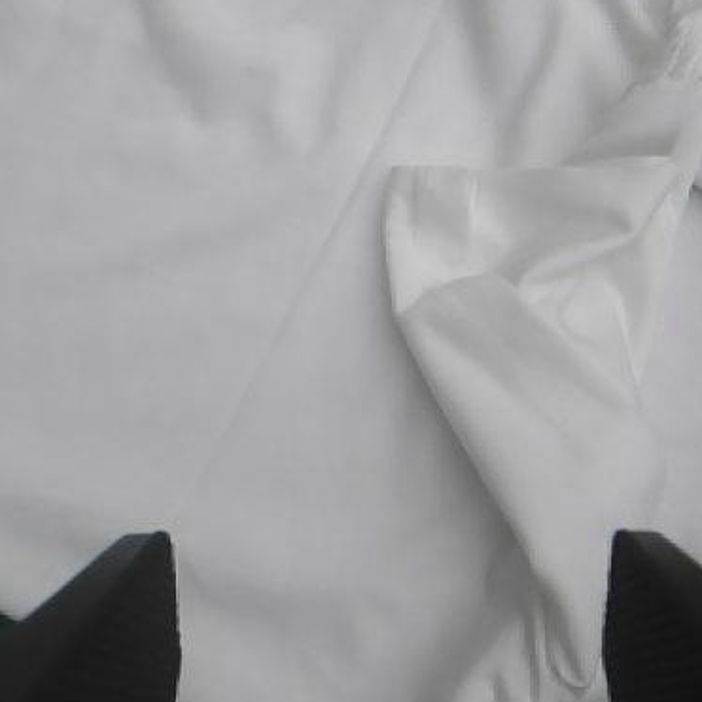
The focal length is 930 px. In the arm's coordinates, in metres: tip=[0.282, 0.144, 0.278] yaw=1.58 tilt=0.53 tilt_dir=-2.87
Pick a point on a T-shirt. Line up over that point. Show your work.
T-shirt: pixel (390, 273)
Spot straight below the gripper: (463, 537)
Error right in the image ≈ -0.023 m
Error up in the image ≈ 0.086 m
Image right, in the arm's axes = (cos(yaw), sin(yaw)) = (cos(1.58), sin(1.58)) = (-0.009, 1.000)
Image up, in the arm's axes = (-sin(yaw), cos(yaw)) = (-1.000, -0.009)
Move = error right * image right + error up * image up = -0.023 * (-0.009, 1.000) + 0.086 * (-1.000, -0.009) = (-0.086, -0.024) m
New position = tip + move = (0.282, 0.144) + (-0.086, -0.024) = (0.196, 0.120) m
Length of the move = sqrt((-0.086)^2 + (-0.024)^2) = 0.089 m
Lined up to begin with (within 0.02 m)? 0.089 >= 0.02, so no
